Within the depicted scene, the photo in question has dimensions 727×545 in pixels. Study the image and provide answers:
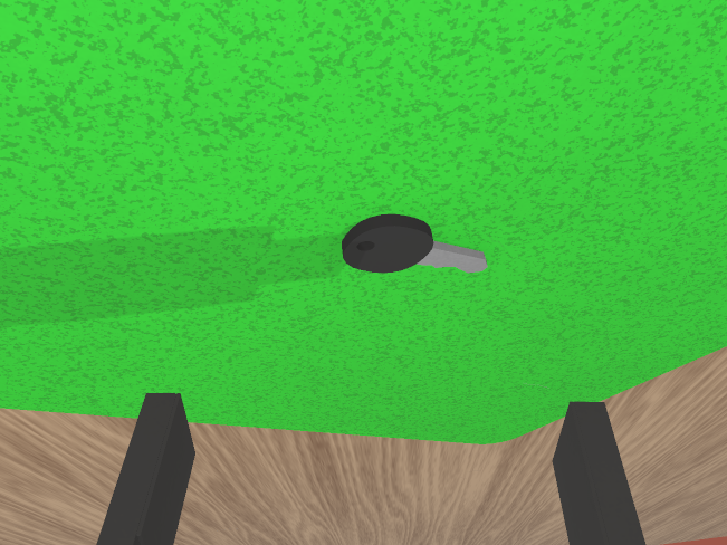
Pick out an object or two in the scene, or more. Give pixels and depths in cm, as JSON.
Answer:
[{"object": "key", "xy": [403, 247], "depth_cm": 16.1}]

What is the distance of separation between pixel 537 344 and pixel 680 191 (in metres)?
0.082

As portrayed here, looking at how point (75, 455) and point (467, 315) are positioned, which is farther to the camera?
point (75, 455)

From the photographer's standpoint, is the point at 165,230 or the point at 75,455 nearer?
the point at 165,230

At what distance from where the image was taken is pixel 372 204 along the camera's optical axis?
0.493 ft

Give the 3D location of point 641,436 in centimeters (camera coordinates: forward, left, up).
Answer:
(35.1, -13.6, -8.0)

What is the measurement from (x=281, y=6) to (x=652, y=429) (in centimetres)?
30.3

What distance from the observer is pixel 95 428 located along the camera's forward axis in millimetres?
253

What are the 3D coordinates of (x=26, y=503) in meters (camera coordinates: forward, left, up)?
(0.332, 0.156, -0.107)

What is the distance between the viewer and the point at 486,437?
319 mm

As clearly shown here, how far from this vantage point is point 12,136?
12.1cm

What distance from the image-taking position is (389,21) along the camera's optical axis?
10.9 centimetres

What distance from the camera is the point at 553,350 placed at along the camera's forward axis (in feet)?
0.770

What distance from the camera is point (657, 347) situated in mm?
244

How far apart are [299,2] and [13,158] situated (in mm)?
59

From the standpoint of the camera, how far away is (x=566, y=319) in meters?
0.214

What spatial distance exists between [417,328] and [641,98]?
0.098 metres

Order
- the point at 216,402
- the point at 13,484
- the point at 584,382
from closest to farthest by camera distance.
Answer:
the point at 216,402
the point at 584,382
the point at 13,484
